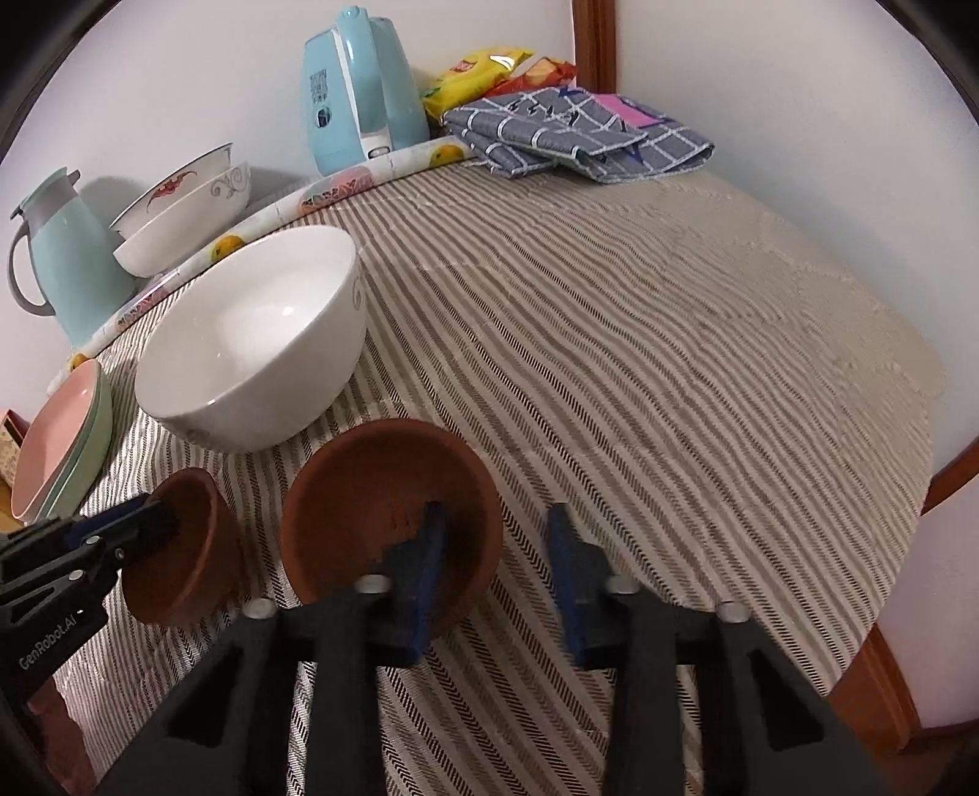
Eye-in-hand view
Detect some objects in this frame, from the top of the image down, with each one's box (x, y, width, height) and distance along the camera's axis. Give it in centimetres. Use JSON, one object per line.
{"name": "gray checkered cloth", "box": [442, 88, 272, 96], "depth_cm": 26.4}
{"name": "large white bowl", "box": [135, 226, 231, 226], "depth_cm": 17.8}

